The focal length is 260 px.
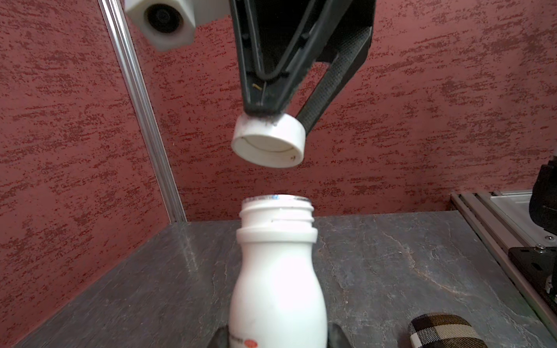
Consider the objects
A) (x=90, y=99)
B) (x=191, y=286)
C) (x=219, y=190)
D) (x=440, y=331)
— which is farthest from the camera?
(x=219, y=190)

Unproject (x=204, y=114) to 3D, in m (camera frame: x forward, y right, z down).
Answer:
(0.690, -0.190, -0.141)

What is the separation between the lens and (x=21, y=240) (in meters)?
0.438

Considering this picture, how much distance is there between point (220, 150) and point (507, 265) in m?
0.614

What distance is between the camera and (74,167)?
0.537 m

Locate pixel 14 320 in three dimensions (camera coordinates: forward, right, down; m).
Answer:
(0.417, -0.435, 0.226)

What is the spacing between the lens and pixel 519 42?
48.5 centimetres

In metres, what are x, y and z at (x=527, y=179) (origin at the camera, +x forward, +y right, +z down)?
(0.540, 0.510, 0.012)

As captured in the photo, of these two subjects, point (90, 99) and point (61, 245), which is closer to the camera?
point (61, 245)

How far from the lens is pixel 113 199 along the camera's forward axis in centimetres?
61.3

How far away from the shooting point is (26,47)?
1.586 feet

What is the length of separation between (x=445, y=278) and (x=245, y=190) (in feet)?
1.617

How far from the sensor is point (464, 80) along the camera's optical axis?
1.713 ft

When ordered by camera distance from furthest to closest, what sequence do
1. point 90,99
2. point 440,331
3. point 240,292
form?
1. point 90,99
2. point 440,331
3. point 240,292

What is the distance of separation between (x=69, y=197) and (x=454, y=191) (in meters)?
0.808

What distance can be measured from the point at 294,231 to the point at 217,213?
2.346 feet

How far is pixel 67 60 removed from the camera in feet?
1.810

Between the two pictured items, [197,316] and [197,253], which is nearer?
[197,316]

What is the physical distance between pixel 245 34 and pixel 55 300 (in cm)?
60.9

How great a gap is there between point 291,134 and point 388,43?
0.529 m

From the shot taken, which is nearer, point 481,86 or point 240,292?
point 240,292

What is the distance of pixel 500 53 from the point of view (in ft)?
1.627

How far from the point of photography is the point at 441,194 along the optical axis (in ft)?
1.938
